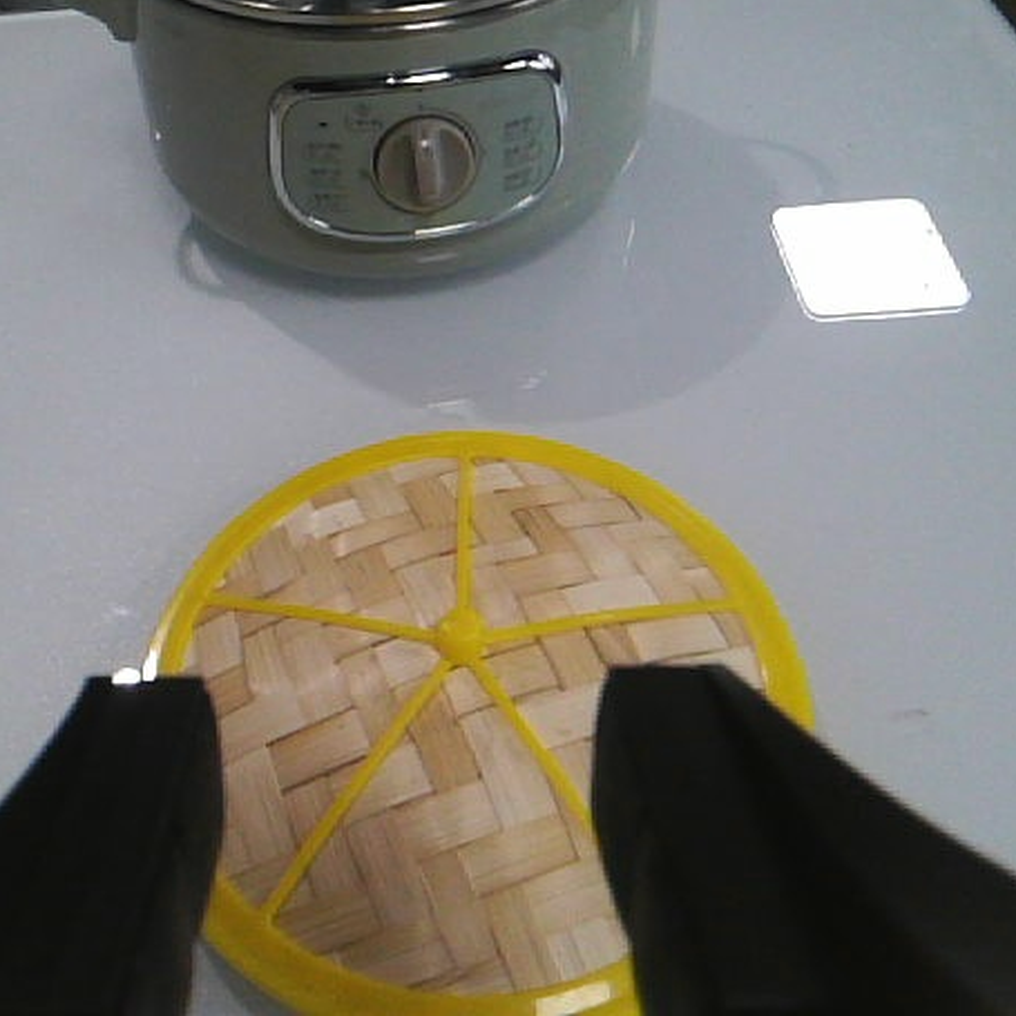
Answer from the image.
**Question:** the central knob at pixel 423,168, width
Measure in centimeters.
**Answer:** 4.0 cm.

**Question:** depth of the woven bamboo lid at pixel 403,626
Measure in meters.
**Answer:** 0.366 m.

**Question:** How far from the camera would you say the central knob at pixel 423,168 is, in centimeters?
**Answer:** 43.9 cm.

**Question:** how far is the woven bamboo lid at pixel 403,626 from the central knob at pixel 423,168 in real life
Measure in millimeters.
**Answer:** 187 mm.

